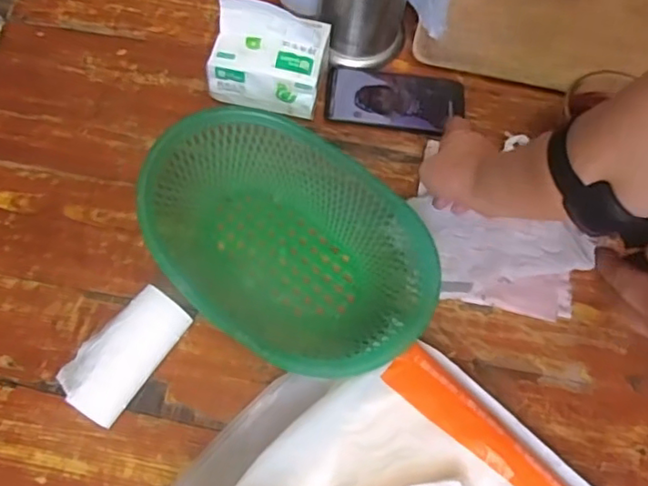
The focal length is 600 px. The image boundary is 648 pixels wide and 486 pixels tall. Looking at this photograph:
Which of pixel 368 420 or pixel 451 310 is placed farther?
pixel 451 310

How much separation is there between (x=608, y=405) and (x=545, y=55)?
1.264 feet

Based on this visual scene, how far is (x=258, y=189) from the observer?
634 millimetres

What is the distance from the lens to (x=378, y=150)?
682 millimetres

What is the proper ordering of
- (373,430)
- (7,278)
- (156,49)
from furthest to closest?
(156,49) > (7,278) > (373,430)

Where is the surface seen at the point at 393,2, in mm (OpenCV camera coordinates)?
(75, -261, 653)

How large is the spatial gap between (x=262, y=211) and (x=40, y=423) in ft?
0.970

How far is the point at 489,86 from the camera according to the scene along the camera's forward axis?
721mm

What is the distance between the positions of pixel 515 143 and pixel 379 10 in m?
0.209

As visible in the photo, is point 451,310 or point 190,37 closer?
point 451,310

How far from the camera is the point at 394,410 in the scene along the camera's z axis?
510mm

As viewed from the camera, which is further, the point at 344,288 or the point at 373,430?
the point at 344,288

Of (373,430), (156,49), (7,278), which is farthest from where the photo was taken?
(156,49)

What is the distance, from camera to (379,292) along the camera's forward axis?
23.85 inches

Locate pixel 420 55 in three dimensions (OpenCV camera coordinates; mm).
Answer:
(114, -221, 714)

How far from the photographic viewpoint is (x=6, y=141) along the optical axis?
64.3cm

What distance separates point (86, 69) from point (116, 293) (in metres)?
0.291

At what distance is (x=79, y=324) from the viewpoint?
0.566m

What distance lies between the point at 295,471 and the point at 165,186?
0.973ft

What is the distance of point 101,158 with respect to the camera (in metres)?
0.651

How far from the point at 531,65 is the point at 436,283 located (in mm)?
315

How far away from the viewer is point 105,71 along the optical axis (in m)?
0.694

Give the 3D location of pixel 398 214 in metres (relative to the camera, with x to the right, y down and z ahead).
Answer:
(0.072, -0.028, 0.585)
